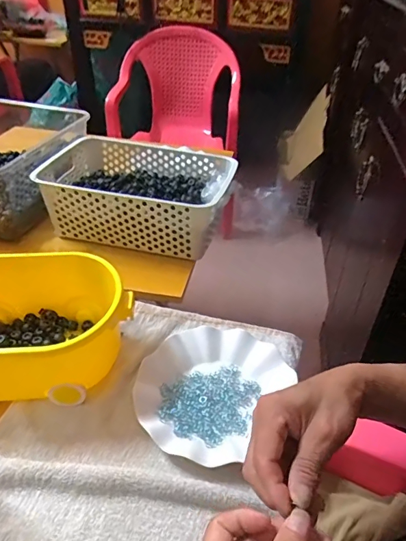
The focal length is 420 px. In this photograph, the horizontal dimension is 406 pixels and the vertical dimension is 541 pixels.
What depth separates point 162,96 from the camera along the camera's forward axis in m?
1.647

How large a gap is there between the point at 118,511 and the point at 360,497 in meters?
0.266

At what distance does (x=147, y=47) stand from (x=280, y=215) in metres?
0.826

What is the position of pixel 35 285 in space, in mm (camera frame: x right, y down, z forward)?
(-215, 21, 557)

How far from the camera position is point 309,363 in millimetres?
1492

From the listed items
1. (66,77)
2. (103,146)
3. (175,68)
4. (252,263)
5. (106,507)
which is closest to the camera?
(106,507)

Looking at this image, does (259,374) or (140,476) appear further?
(259,374)

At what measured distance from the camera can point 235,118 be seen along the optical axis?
1.664 meters

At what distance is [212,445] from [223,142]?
1467 mm

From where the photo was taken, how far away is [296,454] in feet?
1.060

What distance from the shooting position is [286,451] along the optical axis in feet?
1.066

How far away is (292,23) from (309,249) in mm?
812

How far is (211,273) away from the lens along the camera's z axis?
1.454 meters

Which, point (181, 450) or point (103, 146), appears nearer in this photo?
point (181, 450)

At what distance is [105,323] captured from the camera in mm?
452

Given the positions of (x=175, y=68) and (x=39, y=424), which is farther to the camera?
(x=175, y=68)

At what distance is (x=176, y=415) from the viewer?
45.5cm

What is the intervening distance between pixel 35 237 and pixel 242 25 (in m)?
1.307

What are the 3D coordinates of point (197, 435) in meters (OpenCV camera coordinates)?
(-0.005, 0.173, 0.435)

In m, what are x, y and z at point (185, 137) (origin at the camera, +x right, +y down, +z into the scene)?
(-0.068, -0.529, 1.726)

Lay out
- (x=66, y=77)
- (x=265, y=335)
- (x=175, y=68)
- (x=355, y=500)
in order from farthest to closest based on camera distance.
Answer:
(x=66, y=77)
(x=175, y=68)
(x=265, y=335)
(x=355, y=500)

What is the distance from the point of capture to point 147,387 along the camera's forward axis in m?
0.482

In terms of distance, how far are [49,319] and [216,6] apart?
1453 mm
